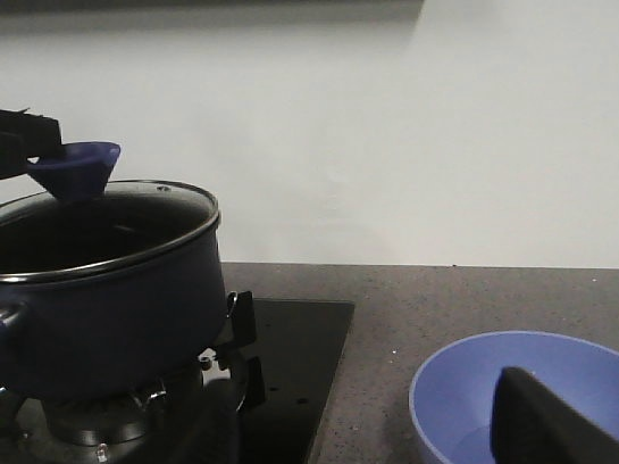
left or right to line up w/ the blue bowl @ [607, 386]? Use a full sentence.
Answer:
To grasp the blue bowl @ [607, 386], the jaws have to slide right.
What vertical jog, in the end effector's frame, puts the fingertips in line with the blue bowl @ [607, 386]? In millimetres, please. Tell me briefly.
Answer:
Move the gripper 125 mm down.
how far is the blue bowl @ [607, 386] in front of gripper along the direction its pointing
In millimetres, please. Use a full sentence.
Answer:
The along-axis distance from the fingertips to the blue bowl @ [607, 386] works out to 200 mm.
